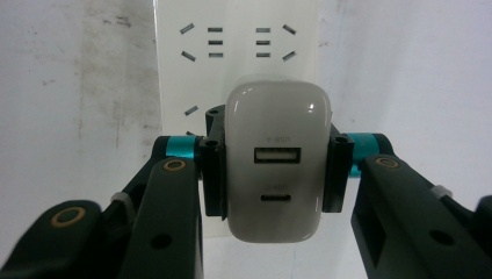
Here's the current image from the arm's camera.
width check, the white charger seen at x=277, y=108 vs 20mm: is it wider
Yes.
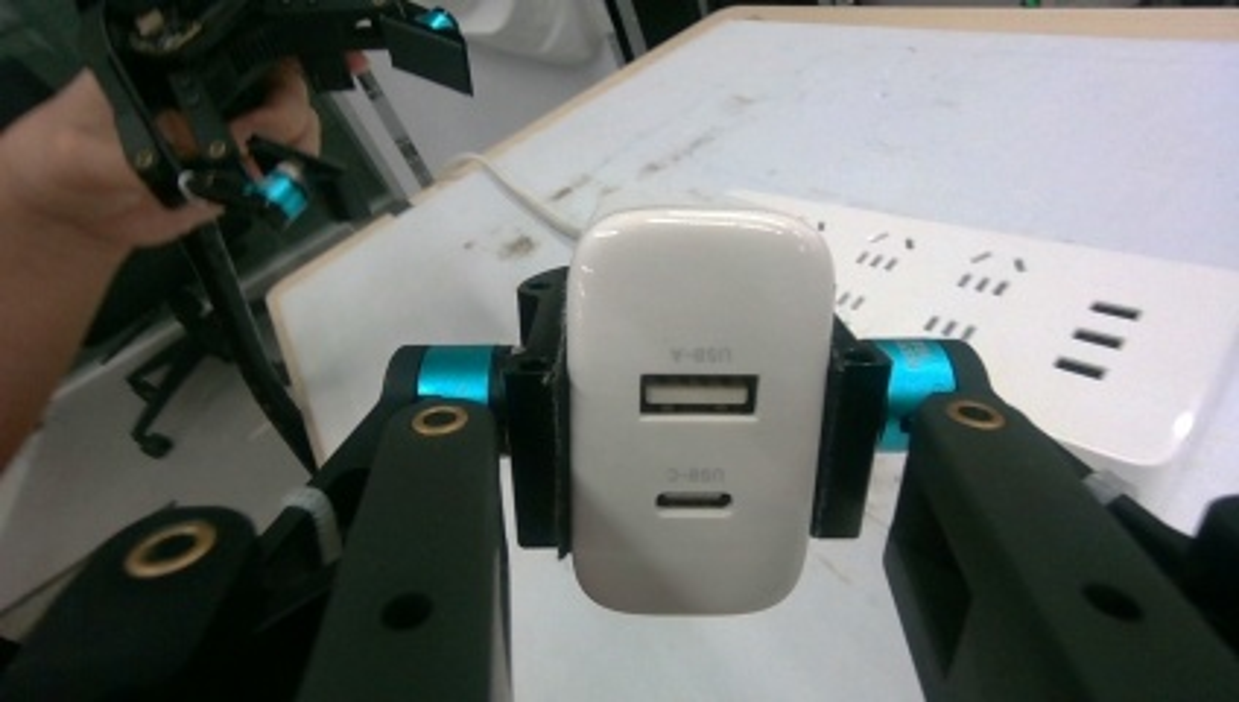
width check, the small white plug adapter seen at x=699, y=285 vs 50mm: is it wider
No.
